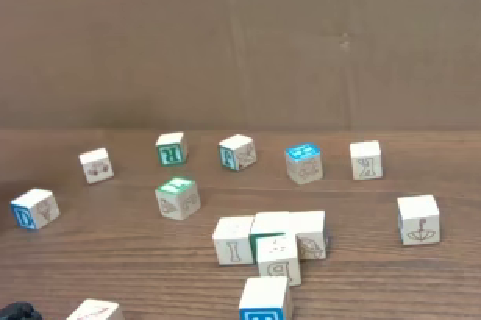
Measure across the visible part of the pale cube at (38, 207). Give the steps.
Real span ~ 4.1 cm
Endpoints: (15, 219), (53, 200)
Span in pixels = sqrt((53 - 15)**2 + (219 - 200)**2) = 42 px
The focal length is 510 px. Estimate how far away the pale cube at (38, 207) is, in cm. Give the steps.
Depth = focal length * real span / span in pixels = 510 * 4.1 / 42 = 49.8 cm
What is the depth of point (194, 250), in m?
0.450
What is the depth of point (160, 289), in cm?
40.5
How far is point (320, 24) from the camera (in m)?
0.614
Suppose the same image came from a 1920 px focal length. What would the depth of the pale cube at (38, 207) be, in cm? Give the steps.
Depth = focal length * real span / span in pixels = 1920 * 4.1 / 42 = 187.4 cm
